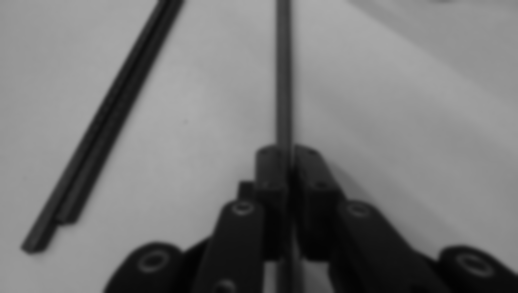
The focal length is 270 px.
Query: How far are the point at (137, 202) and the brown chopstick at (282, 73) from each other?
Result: 8.5 cm
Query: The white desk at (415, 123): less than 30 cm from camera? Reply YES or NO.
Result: YES
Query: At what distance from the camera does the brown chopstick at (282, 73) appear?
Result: 12.4 cm
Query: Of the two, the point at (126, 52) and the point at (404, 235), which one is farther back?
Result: The point at (126, 52)
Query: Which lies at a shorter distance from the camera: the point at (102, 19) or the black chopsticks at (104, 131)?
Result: The black chopsticks at (104, 131)
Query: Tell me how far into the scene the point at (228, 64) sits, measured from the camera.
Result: 13.0 cm
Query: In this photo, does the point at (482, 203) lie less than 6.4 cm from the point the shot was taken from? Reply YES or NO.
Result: NO
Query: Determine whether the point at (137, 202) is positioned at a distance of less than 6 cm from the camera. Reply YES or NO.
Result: NO
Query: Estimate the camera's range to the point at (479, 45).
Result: 12.3 cm
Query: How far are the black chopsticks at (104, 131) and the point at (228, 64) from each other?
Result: 6.6 cm
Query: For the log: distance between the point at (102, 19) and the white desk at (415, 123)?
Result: 16.9 cm
